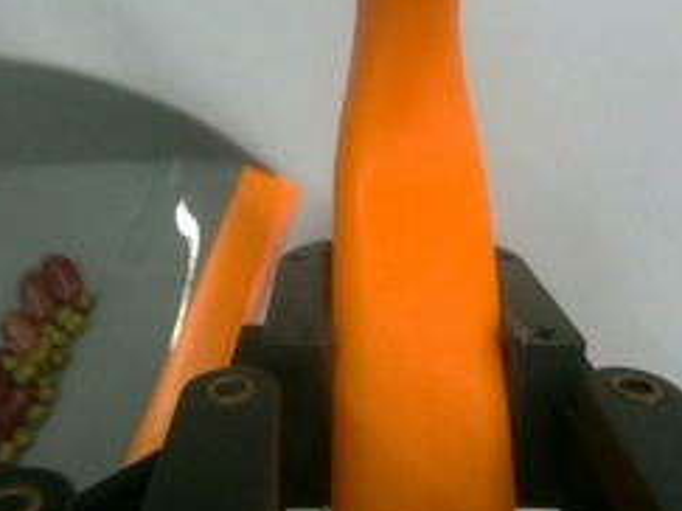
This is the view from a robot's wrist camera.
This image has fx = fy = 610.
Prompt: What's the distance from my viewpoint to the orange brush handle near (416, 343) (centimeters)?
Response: It's roughly 8 cm from the lens.

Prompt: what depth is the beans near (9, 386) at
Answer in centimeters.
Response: The depth is 15 cm.

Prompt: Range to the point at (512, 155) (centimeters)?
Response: 19 cm.

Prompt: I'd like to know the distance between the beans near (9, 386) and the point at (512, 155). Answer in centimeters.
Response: My estimate is 15 cm.

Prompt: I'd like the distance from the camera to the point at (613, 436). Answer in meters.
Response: The depth is 0.06 m.

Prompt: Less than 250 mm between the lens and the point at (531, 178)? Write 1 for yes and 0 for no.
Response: 1

